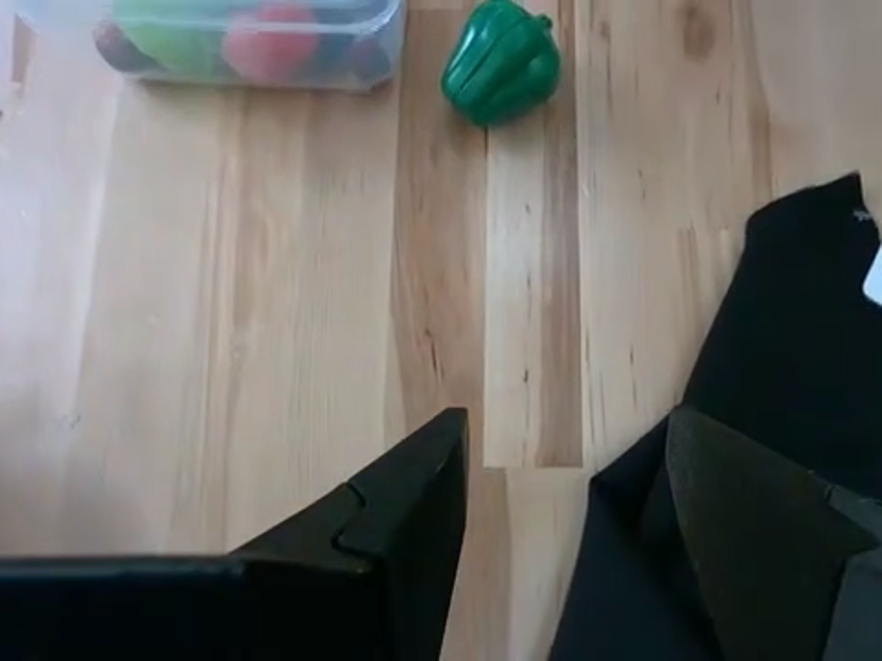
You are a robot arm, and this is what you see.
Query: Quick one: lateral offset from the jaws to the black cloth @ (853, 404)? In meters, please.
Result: 0.134 m right
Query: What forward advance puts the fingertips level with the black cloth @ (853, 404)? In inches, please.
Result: 5.5 in
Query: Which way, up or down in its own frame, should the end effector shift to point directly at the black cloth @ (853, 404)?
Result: down
